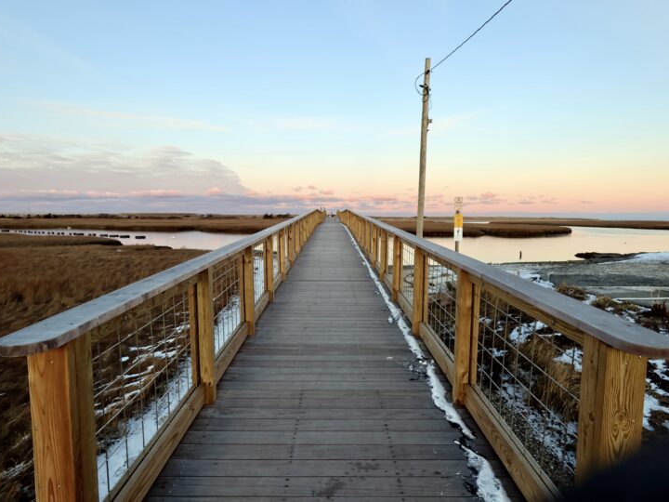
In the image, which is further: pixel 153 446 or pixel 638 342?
pixel 153 446

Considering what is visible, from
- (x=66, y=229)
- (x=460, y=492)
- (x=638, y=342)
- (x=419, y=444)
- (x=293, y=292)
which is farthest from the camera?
(x=66, y=229)

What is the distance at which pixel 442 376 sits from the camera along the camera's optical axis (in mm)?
3523

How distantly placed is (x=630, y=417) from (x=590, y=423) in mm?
150

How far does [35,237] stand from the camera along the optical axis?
91.6ft

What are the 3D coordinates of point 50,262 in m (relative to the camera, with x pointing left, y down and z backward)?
(10.54, 0.44, -15.47)

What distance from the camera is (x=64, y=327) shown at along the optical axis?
138 centimetres

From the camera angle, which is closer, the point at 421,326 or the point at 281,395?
the point at 281,395

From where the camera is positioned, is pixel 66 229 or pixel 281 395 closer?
pixel 281 395

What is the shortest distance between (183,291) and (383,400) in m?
1.66

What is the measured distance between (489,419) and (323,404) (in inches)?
45.2

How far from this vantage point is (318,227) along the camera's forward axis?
24733 mm

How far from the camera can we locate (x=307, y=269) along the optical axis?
29.8 feet

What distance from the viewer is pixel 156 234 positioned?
53820mm

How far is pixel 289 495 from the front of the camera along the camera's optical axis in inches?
83.5

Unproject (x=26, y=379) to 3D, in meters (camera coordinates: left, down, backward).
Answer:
(3.79, 1.59, -5.13)

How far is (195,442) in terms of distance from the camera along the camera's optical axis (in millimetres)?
2564

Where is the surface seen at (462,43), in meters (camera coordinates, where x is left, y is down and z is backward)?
(-3.10, -5.03, -10.13)

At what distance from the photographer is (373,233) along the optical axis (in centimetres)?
1032

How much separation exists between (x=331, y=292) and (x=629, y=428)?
5.50 meters

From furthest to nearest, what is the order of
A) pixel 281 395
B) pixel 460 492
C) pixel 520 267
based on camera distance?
1. pixel 520 267
2. pixel 281 395
3. pixel 460 492

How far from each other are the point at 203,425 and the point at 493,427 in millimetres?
1836

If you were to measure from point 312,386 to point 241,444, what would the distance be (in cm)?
92
